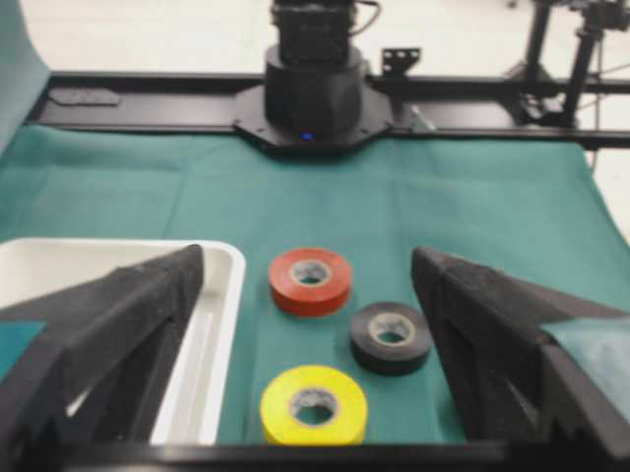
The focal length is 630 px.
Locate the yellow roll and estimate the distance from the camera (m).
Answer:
(285, 393), 0.454 m

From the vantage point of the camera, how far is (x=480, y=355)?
124 mm

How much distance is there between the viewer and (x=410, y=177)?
73.9 centimetres

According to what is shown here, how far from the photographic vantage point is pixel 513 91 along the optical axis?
95.1cm

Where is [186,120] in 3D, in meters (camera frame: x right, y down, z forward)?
(-0.163, -0.151, 0.859)

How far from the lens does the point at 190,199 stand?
695 mm

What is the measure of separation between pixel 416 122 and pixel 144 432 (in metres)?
0.724

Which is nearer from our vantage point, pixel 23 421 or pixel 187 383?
pixel 23 421

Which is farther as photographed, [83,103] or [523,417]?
[83,103]

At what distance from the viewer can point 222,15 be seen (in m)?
3.182

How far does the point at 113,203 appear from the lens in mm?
689

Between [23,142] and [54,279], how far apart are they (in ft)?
0.945

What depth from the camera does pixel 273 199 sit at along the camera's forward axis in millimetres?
697

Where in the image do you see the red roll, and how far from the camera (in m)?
(310, 300), 0.539 m

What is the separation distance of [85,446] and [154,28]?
3.155m

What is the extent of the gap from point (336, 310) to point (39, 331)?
0.465 meters

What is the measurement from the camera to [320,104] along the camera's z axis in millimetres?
759

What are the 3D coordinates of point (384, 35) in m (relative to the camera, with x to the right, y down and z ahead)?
(0.374, -0.920, 2.953)

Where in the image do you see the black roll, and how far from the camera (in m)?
[391, 358], 0.483 m

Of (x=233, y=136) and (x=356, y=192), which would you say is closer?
(x=356, y=192)
